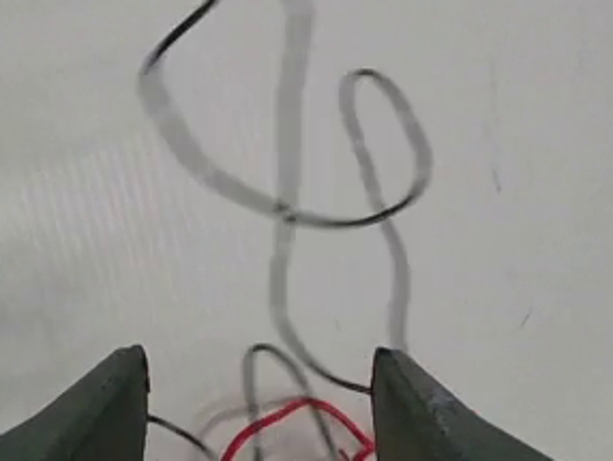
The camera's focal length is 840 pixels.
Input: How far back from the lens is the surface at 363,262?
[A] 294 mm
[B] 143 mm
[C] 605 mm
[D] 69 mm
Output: A
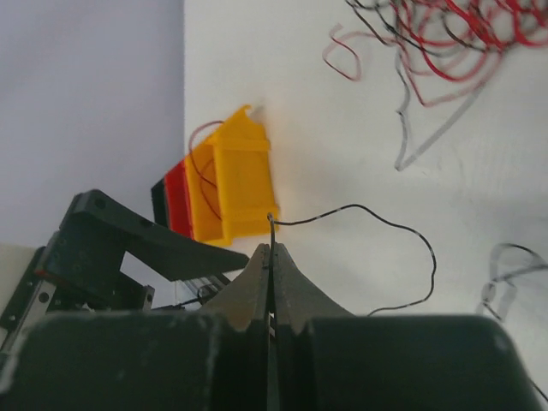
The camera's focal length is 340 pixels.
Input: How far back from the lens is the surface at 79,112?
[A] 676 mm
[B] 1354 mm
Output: A
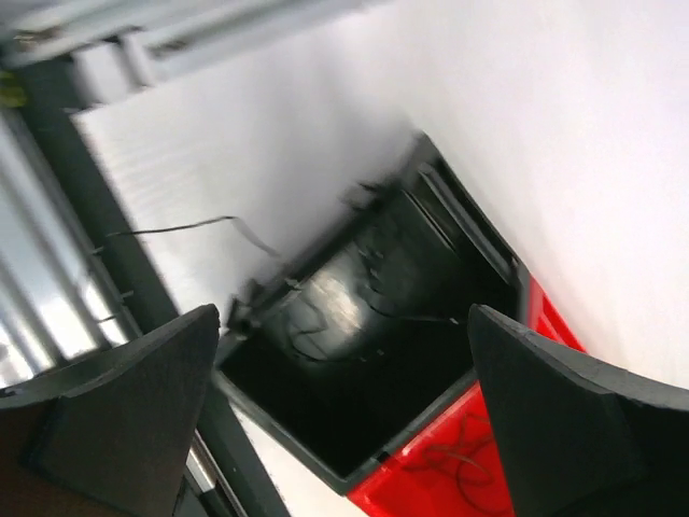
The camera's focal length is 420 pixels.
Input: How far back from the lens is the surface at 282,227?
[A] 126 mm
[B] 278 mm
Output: B
